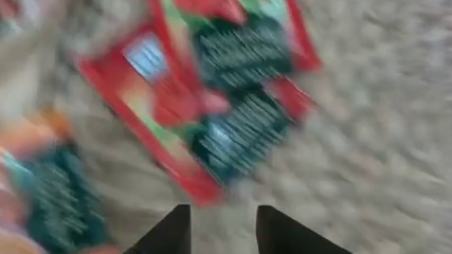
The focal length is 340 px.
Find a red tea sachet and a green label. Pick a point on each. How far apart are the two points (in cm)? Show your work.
Red tea sachet: pixel (229, 21), depth ≈ 14.0 cm
Green label: pixel (243, 55), depth ≈ 14.0 cm
Difference in the image plane ≈ 1.5 cm
Depth difference = 14.0 − 14.0 = 0.0 cm
Distance = √(difference in the image plane² + depth difference²) = √(1.5² + 0.0²) = 1.5 cm
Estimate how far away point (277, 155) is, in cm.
14.6
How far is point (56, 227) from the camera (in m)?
0.127
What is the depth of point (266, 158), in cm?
14.5
